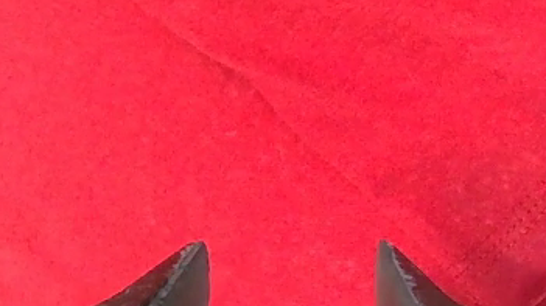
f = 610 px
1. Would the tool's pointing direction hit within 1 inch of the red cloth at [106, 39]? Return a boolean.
false
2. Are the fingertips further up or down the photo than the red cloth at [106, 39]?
down
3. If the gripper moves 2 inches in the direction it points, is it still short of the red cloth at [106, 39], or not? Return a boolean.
true
